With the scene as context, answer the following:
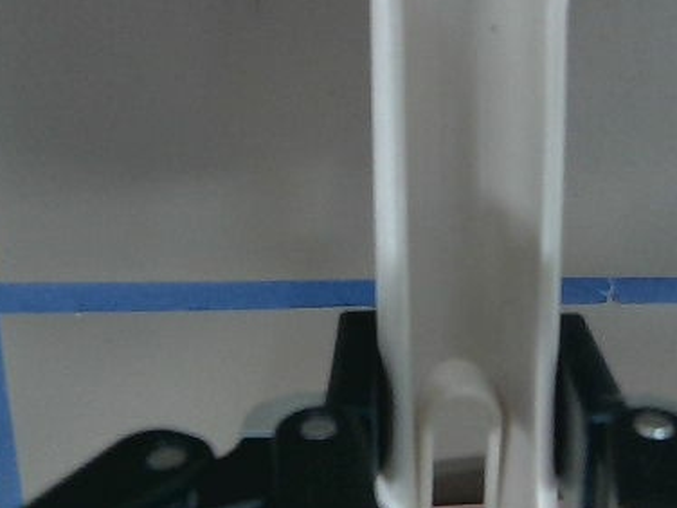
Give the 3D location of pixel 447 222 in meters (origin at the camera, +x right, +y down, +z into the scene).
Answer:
(0.019, -0.006, 0.148)

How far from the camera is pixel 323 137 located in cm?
23.7

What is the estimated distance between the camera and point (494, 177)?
0.145 metres

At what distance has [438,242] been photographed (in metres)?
0.148

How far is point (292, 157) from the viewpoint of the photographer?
238 mm

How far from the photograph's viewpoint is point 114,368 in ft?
0.853

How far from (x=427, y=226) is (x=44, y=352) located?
154mm

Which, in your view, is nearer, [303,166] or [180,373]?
[303,166]

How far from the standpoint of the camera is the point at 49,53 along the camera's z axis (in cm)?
22.5

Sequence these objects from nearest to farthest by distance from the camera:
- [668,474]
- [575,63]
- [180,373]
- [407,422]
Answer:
[668,474] → [407,422] → [575,63] → [180,373]

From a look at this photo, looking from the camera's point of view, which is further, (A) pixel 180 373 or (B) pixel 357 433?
(A) pixel 180 373

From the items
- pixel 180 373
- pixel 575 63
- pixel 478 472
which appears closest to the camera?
pixel 478 472

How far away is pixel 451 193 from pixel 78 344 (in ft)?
0.496

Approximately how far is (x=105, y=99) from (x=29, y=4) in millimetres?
31

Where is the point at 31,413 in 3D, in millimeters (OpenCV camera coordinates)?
(-92, 48, 264)

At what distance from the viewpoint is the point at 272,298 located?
0.254 m

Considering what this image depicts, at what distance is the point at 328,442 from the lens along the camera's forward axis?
0.353ft

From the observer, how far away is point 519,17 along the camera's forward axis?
0.448ft

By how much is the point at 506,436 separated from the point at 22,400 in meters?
0.168

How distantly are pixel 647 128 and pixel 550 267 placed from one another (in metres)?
0.120

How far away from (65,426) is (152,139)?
3.73 inches

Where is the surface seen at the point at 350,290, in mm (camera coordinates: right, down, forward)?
(4, 11, 255)

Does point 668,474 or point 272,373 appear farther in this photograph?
point 272,373
